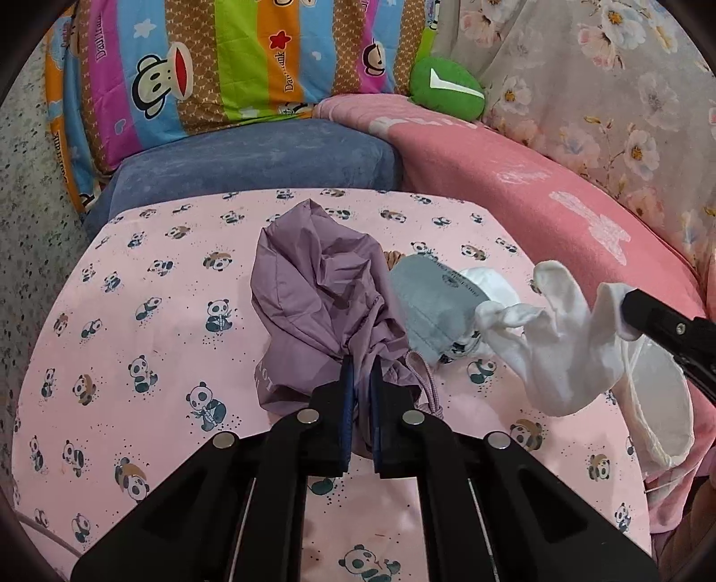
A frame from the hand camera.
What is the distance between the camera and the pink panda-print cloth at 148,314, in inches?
7.9
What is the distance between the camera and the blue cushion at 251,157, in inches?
19.5
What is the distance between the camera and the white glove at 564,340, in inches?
5.6
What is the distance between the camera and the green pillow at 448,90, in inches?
34.7
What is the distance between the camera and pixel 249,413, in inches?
6.4
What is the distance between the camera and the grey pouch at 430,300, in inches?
7.3
